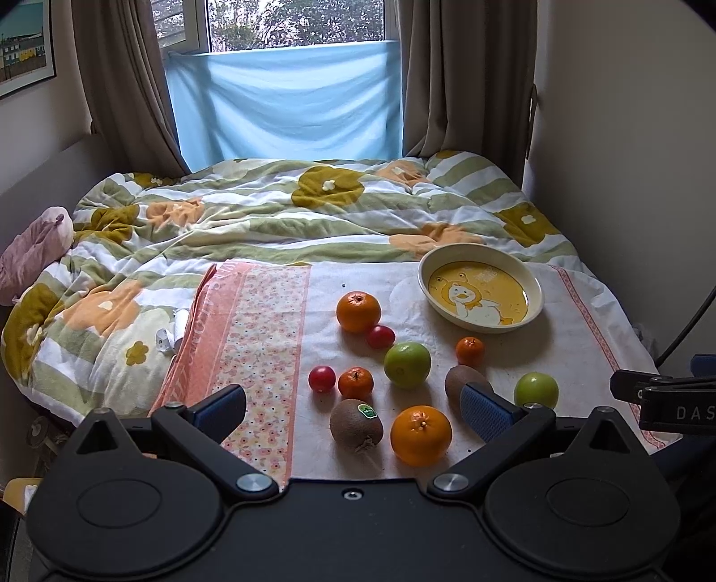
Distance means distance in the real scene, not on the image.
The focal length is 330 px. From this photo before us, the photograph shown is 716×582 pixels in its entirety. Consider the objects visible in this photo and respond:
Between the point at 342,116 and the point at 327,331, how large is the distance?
1360 millimetres

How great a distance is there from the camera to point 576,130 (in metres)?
0.92

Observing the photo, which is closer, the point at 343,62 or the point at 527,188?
the point at 343,62

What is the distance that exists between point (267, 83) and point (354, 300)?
1409mm

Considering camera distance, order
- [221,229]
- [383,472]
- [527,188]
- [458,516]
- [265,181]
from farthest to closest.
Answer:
[527,188] > [265,181] > [221,229] > [383,472] > [458,516]

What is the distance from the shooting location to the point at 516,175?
4.522 ft

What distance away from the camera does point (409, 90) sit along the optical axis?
115.3 centimetres

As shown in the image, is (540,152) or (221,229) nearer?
(221,229)

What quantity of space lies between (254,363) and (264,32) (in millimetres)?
1559

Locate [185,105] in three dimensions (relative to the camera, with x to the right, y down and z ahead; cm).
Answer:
(-83.2, -102.2, 128.0)

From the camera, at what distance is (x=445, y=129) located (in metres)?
1.19

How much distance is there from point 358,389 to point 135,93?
5.241ft

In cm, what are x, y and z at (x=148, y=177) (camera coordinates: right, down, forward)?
(-95.8, -62.4, 126.3)

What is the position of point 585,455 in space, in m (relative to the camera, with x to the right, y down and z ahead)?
(0.056, 0.035, 0.061)

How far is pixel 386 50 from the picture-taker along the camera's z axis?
117.5cm

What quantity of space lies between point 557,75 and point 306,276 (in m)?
1.34

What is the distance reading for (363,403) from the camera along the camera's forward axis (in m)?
0.33

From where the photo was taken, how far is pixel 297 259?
0.87 m

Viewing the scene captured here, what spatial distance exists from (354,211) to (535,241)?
0.56 m

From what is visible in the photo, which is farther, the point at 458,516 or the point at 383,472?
the point at 383,472

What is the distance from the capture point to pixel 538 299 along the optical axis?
1.424 ft

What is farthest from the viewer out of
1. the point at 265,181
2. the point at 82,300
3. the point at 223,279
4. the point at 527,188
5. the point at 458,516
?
the point at 527,188

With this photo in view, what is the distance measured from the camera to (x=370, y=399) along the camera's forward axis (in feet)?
1.20
